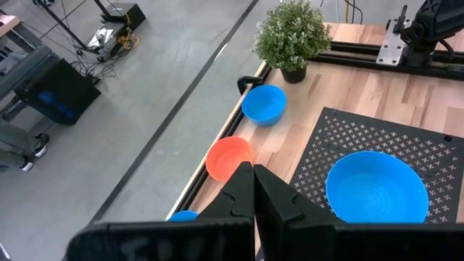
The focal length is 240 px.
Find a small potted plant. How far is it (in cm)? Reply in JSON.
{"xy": [293, 33], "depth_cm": 52.4}
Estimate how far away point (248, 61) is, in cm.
208.2
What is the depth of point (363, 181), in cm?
34.4
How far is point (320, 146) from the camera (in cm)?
41.7
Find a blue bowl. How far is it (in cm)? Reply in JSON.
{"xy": [375, 191], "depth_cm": 33.8}
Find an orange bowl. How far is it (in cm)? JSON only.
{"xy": [230, 151], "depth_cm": 61.1}
